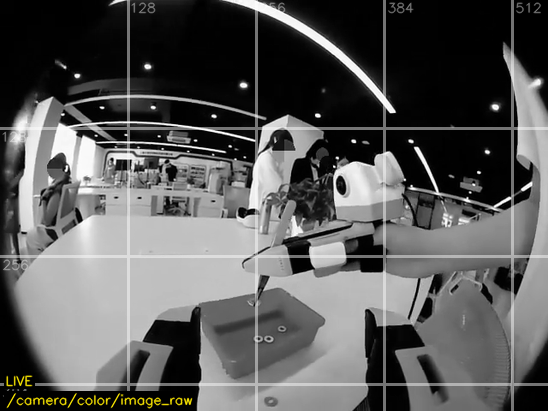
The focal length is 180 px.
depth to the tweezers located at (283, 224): 18 cm
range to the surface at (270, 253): 17 cm
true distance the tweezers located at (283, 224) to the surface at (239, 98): 351 cm
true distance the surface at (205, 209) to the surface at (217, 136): 320 cm
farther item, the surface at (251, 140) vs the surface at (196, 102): the surface at (251, 140)
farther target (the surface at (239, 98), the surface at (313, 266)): the surface at (239, 98)
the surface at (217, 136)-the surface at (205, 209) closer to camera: the surface at (205, 209)
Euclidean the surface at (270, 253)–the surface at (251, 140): 549 cm
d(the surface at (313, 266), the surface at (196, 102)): 398 cm
